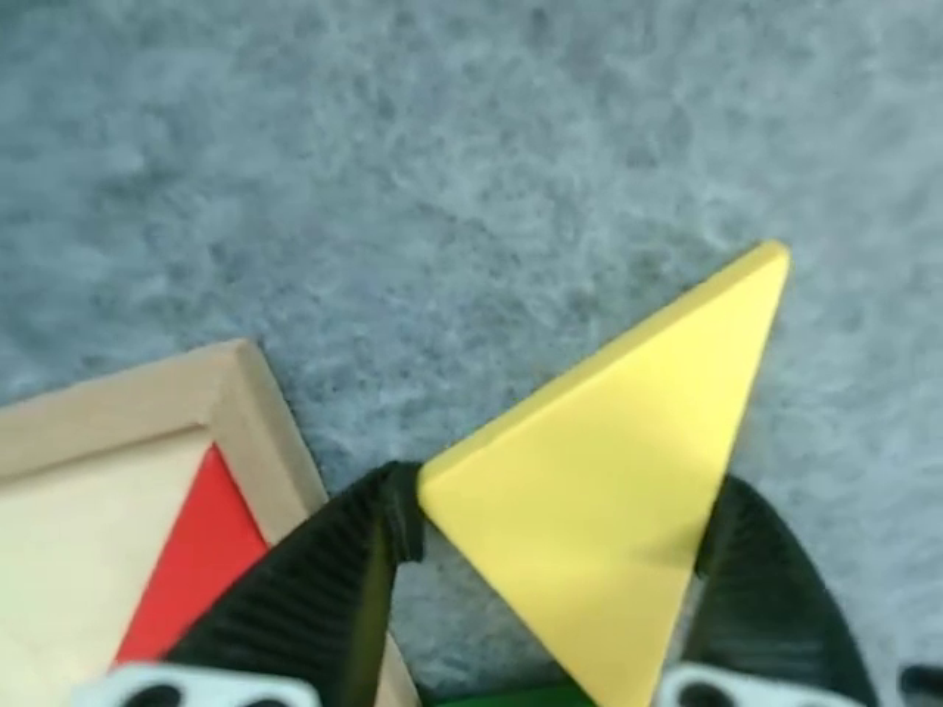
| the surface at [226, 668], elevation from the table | 1.8 in |
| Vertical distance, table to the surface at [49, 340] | 0.0 in |
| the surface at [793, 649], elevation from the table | 1.5 in |
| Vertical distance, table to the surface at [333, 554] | 1.0 in |
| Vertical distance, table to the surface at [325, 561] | 1.1 in |
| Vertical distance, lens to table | 4.0 in |
